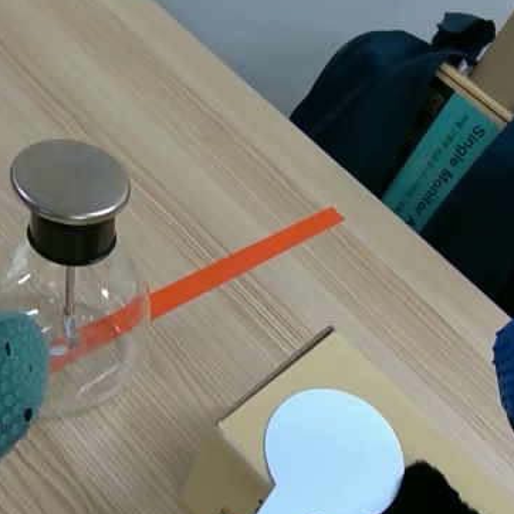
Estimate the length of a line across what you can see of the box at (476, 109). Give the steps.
Physical size ≈ 8.9 cm
Endpoints: (437, 73), (500, 130)
Size in the image = √((500 − 437)² + (130 − 73)²) = 85 px
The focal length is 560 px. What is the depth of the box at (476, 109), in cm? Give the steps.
Depth = focal length × physical size / size in the image = 560 × 8.9 / 85 = 58.6 cm
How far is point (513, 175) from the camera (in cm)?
55.2
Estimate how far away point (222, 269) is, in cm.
45.3
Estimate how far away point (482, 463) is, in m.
0.430
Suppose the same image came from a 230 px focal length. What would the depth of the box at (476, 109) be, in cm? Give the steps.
Depth = focal length × physical size / size in the image = 230 × 8.9 / 85 = 24.1 cm
